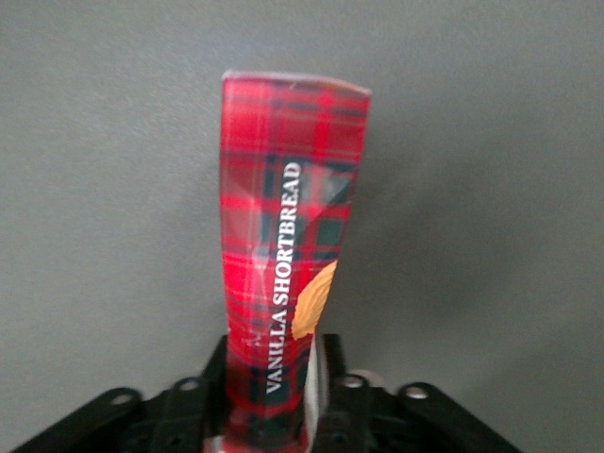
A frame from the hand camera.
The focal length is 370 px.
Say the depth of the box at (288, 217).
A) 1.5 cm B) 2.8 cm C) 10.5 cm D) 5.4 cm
C)
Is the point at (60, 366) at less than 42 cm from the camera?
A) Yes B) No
A)
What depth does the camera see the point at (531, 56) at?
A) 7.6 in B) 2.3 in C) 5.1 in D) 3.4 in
A)
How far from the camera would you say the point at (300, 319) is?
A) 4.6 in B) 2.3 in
A)
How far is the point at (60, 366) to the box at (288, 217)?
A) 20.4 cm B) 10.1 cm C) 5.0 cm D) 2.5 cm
A)
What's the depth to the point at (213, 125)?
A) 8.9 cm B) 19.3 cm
B)
